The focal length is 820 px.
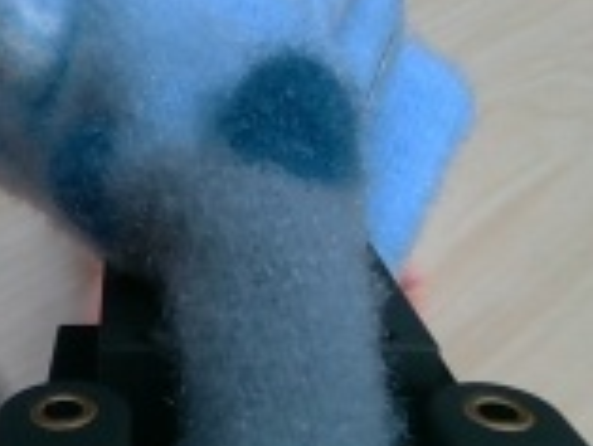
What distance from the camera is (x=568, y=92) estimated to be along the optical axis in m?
0.363

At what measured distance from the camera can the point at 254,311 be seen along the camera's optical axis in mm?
78

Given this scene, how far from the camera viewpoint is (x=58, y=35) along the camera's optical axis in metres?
0.085

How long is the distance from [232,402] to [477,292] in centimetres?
23.1

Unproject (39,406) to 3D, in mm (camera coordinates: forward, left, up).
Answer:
(71, 23, -16)

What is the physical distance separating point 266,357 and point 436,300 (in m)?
0.219

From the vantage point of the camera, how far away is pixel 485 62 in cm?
35.8

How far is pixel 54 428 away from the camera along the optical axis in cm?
6.8

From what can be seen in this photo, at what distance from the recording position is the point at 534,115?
350mm

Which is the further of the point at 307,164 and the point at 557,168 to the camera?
the point at 557,168

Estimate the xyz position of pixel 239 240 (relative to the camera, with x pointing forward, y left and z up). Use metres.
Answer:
(0.079, 0.006, -0.002)

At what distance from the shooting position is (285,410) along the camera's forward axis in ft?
0.247

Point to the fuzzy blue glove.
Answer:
(171, 100)

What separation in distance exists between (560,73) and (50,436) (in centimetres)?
33.8

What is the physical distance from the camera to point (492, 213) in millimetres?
317
